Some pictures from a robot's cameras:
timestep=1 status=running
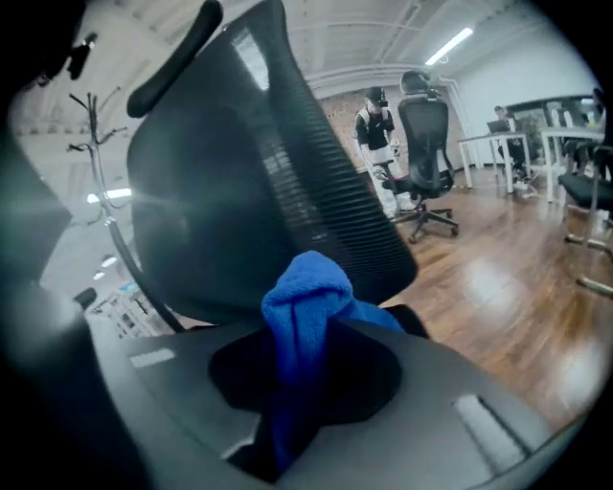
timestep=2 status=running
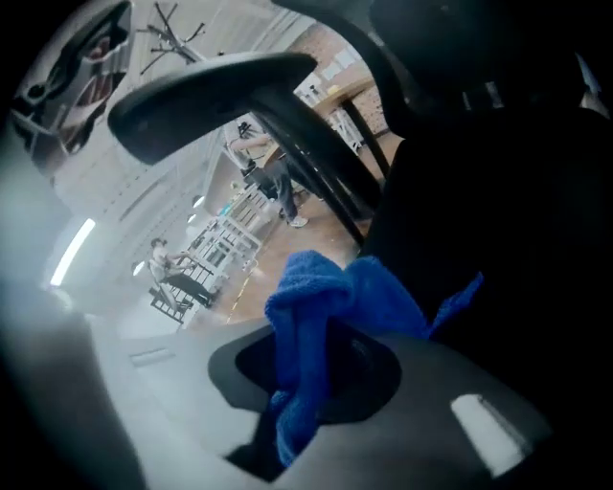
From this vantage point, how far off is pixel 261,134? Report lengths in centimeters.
105.6
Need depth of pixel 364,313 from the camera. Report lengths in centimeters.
9.4
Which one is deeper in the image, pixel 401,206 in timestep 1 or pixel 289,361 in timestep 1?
pixel 401,206 in timestep 1
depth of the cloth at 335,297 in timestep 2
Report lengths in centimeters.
8.9
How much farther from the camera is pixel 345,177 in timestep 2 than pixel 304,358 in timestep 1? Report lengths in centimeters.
12.6
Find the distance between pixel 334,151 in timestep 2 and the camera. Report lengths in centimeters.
17.2
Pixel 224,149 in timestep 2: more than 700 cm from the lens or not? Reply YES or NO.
NO
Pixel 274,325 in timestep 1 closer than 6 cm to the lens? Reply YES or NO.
NO
